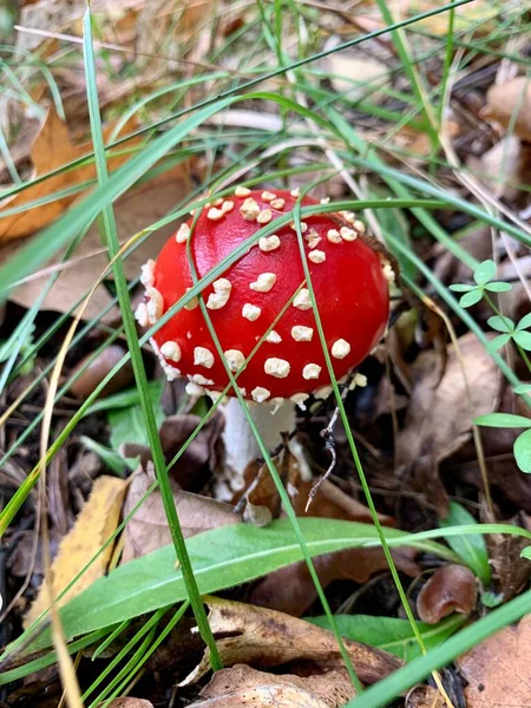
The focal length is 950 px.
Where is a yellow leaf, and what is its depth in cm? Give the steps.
Location: (84, 545)
Endpoints: (27, 625), (120, 479)
Size in pixels = sqrt((120 - 27)^2 + (625 - 479)^2) = 173 px
Real size: about 5.1 cm
Depth = focal length * real size / size in pixels = 950 * 5.1 / 173 = 28.0 cm
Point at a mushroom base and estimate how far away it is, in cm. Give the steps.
Location: (246, 437)
Endpoints: (225, 456), (290, 401)
Size in pixels = sqrt((290 - 225)^2 + (456 - 401)^2) = 85 px
Real size: about 2.7 cm
Depth = focal length * real size / size in pixels = 950 * 2.7 / 85 = 30.2 cm
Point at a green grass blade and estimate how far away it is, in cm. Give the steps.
Location: (139, 364)
Endpoints: (87, 10), (215, 666)
Size in pixels = sqrt((215 - 87)^2 + (666 - 10)^2) = 668 px
Real size: about 14.7 cm
Depth = focal length * real size / size in pixels = 950 * 14.7 / 668 = 20.9 cm
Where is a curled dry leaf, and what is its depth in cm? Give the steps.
Location: (282, 642)
Endpoints: (211, 628), (398, 663)
Size in pixels = sqrt((398 - 211)^2 + (663 - 628)^2) = 190 px
Real size: about 4.8 cm
Depth = focal length * real size / size in pixels = 950 * 4.8 / 190 = 24.0 cm
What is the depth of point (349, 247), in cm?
25.4
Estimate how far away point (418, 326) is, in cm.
32.1
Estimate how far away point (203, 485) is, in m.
0.303
